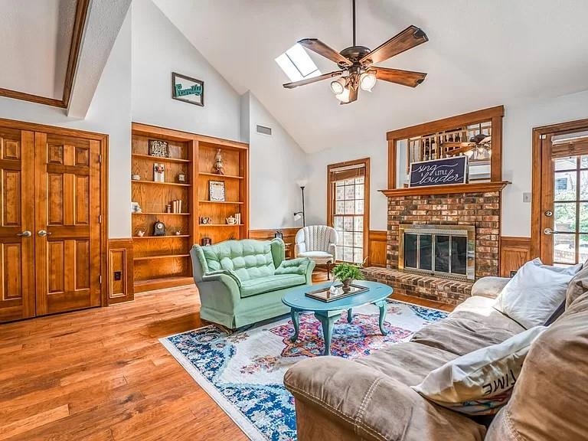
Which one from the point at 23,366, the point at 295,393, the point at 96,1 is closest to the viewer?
the point at 295,393

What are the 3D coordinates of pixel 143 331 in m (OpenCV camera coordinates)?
(-1.53, 1.12, 3.14)

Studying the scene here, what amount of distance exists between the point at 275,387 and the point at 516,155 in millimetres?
4178

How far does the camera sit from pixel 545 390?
2.13ft

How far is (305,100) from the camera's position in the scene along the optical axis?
5539 mm

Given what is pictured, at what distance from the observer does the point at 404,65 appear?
4.14 meters

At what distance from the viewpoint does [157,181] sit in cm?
502

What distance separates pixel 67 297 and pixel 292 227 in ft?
13.3

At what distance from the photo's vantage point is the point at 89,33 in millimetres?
2082

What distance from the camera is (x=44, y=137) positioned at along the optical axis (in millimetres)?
3582

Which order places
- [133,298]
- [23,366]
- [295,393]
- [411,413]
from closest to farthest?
[411,413], [295,393], [23,366], [133,298]

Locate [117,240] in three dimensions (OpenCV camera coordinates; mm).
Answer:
(-2356, 271, 4133)

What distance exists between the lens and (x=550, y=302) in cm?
193

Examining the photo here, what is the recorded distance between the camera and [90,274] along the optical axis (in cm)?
391

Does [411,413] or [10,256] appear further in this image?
[10,256]

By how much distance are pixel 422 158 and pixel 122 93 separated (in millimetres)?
4919

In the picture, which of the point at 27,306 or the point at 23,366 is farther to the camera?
the point at 27,306

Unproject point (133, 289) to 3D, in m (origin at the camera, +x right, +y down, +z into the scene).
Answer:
(-2.25, 0.97, 4.34)

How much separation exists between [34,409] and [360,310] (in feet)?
9.72

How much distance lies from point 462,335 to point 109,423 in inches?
82.5

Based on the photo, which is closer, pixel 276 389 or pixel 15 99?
pixel 276 389

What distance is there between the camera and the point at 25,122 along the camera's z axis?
3.49 m

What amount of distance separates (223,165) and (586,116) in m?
5.28
